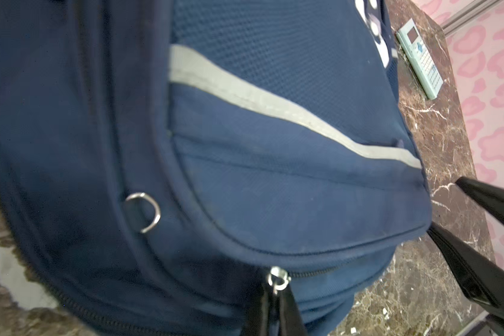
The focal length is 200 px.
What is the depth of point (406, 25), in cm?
44.3
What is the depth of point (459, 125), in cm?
54.7
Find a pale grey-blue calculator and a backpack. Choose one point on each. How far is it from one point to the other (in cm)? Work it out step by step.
Pale grey-blue calculator: at (409, 38), depth ≈ 43.7 cm
Backpack: at (204, 150), depth ≈ 6.0 cm
Gap across the image ≈ 42.5 cm
Depth gap = 43.7 − 6.0 = 37.7 cm
Total distance = √(gap across the image² + depth gap²) = √(42.5² + 37.7²) = 56.8 cm
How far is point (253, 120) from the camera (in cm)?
6.6
